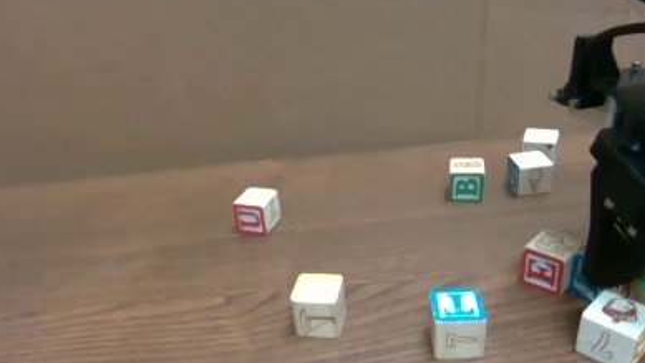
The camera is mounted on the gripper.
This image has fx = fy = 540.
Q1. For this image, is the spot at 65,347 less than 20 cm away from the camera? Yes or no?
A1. No.

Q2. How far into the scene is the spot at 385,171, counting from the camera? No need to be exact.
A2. 56 cm.

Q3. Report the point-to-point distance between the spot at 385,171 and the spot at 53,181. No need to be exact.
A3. 42 cm.

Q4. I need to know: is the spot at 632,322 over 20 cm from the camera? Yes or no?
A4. Yes.

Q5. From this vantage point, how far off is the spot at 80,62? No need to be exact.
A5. 60 cm.

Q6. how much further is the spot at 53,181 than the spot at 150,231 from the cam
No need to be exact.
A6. 18 cm.

